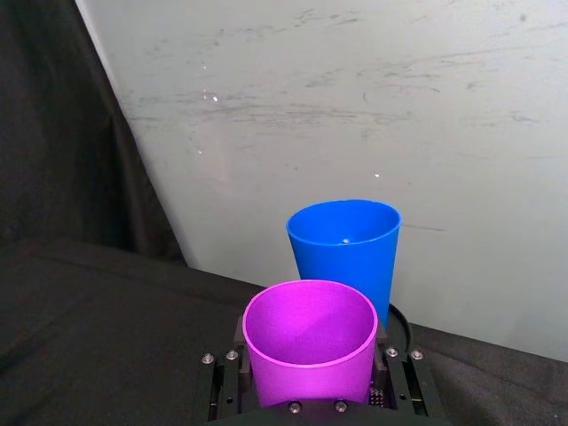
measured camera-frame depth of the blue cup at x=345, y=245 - 17.9 centimeters.
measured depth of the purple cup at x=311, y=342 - 15.4 centimeters.
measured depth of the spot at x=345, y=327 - 14.6 centimeters.
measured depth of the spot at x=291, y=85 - 59.0 centimeters.
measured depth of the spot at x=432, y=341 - 32.8 centimeters.
